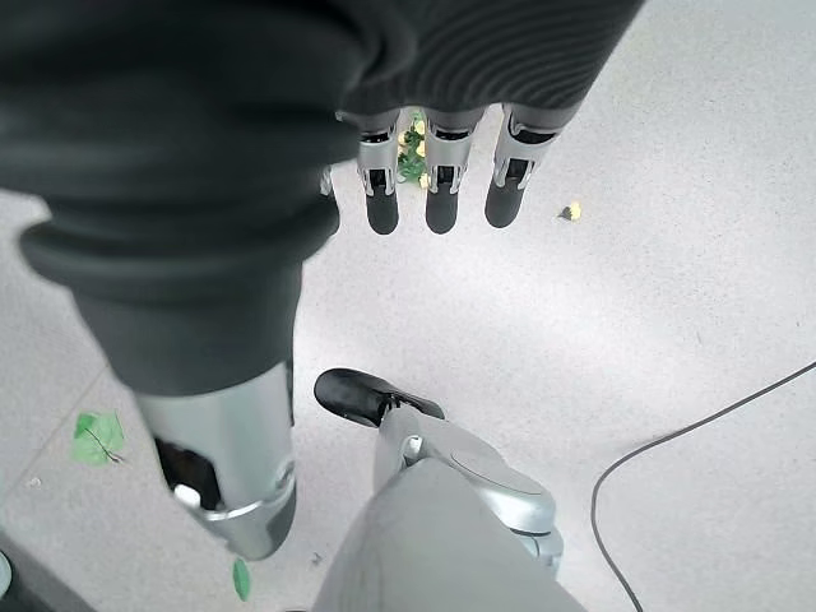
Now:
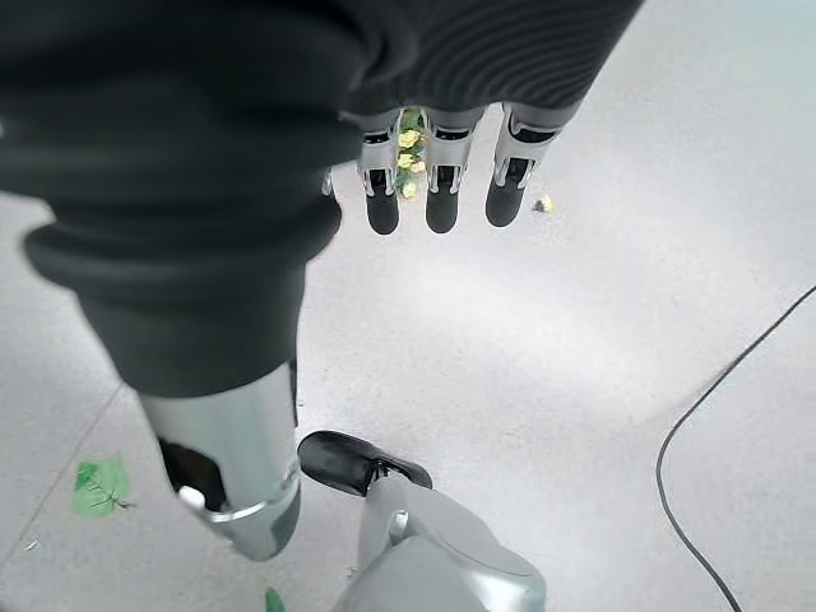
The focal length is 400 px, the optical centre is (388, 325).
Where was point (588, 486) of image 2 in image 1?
[565, 512]
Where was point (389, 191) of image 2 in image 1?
on the gripper
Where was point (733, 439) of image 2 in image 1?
[732, 489]
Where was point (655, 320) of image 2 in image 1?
[673, 353]
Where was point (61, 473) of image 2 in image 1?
[64, 421]
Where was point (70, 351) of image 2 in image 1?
hidden
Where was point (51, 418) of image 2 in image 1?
[59, 369]
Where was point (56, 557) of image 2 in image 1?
[53, 496]
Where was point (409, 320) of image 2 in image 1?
[408, 319]
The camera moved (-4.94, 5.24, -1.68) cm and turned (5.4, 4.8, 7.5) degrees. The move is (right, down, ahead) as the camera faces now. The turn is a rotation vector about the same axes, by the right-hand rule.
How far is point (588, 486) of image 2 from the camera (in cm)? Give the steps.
Same point in image 1: (565, 512)
Lens distortion: small
Without the rotation = (565, 512) rotated by (-5.4, -4.8, -7.5) degrees = (559, 529)
Parallax in y = 529 - 486 = 43 px
Pixels from centre = 529 - 325 = 204 px
Depth = (focal length · move down - pixels from centre · move ahead) / parallax = (400 · 5.24 - 204 · (-1.68)) / 43 = (2096 - (-342.72)) / 43 = 2438.72 / 43 = 56.7 cm
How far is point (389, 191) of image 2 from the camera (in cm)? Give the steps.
Same point in image 1: it moves with the camera, so can't triangulate
Depth by eye ≈ 17.4 cm
